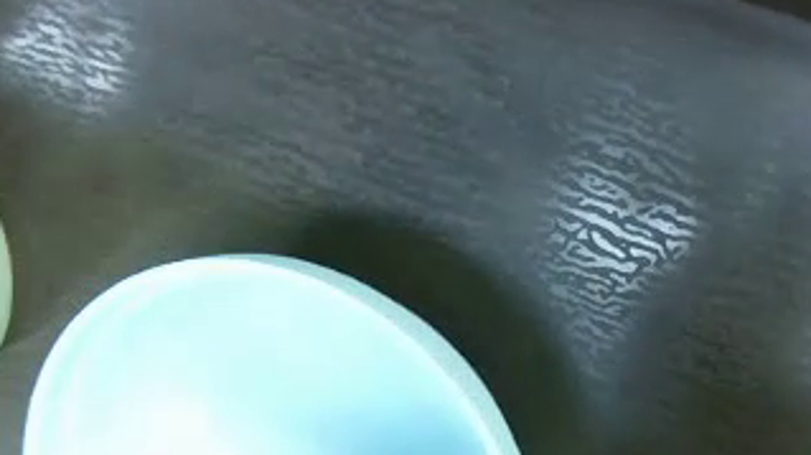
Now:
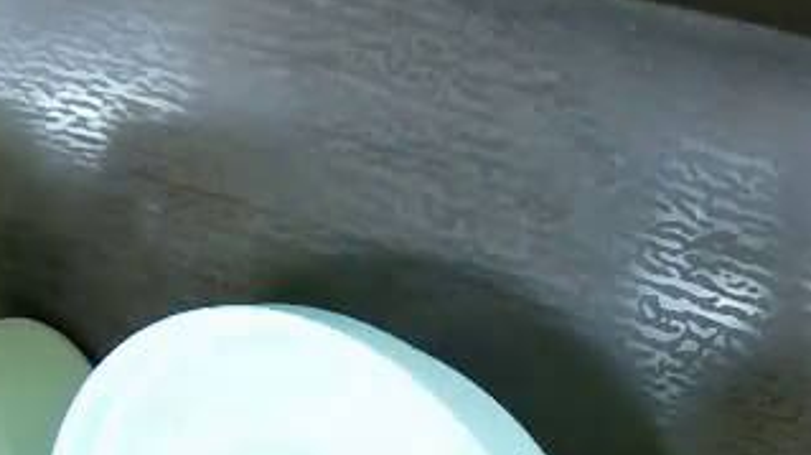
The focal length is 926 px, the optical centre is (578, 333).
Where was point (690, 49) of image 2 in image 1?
out of view
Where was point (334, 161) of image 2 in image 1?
[265, 75]
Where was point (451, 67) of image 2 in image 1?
out of view
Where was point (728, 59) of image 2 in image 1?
out of view
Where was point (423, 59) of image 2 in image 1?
out of view
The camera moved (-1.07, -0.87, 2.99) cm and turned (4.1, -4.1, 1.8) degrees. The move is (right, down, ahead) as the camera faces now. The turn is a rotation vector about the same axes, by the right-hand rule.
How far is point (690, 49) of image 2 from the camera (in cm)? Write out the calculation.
Match in image 1: out of view, so can't triangulate
Depth by eye ≈ 16.0 cm
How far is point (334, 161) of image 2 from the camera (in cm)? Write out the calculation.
Match in image 1: (265, 75)
Lens distortion: too large to triangulate
Depth by eye ≈ 17.9 cm
